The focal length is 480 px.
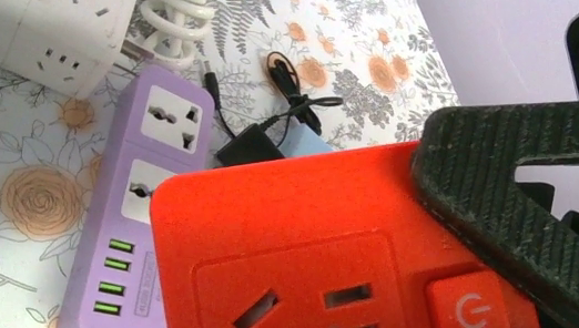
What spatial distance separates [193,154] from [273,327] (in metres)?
0.23

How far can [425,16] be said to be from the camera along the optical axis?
66.5 centimetres

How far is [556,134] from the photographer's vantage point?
0.245 feet

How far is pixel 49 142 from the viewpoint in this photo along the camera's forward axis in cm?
27.1

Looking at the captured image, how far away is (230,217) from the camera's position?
7.4 cm

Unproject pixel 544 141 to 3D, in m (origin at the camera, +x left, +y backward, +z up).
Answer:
(-0.041, -0.074, 0.004)

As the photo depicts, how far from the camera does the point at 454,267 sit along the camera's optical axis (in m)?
0.07

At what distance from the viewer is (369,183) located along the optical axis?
76 millimetres

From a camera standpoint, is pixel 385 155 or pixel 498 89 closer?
pixel 385 155

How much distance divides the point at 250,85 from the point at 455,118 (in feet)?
1.04

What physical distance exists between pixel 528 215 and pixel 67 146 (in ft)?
0.85

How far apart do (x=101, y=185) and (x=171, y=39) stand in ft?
0.37

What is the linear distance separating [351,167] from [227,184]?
1.9 cm

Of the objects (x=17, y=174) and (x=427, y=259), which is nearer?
(x=427, y=259)

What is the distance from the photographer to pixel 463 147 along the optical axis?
0.242 feet

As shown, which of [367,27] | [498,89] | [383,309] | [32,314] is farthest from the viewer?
[498,89]

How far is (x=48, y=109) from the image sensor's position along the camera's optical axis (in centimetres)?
27.7

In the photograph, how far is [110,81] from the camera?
1.007 feet

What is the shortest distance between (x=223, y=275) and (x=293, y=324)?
13 millimetres

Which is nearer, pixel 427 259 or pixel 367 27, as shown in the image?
pixel 427 259

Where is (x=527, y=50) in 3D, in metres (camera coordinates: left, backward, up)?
(-0.296, -0.585, 0.141)

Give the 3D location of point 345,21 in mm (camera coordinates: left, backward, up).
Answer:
(-58, -499, 144)

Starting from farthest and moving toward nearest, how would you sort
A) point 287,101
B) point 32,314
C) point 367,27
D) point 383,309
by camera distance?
point 367,27 → point 287,101 → point 32,314 → point 383,309
